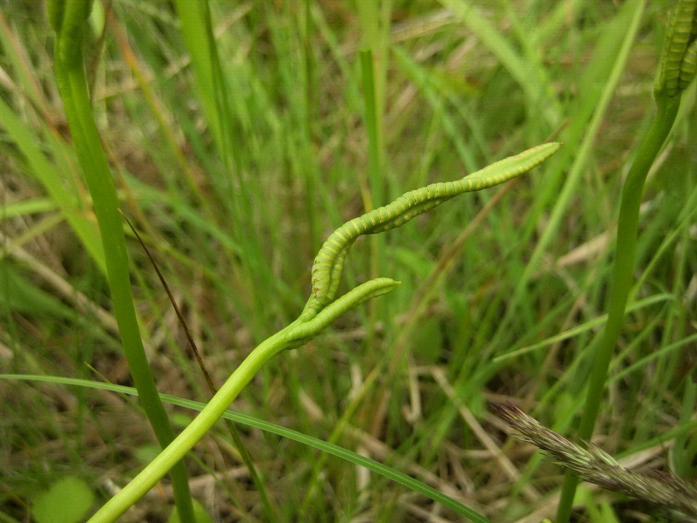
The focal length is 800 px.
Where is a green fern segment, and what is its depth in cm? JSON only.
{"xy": [403, 215], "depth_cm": 9.6}
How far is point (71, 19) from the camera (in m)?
0.09
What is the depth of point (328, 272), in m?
0.09
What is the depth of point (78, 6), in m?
0.09
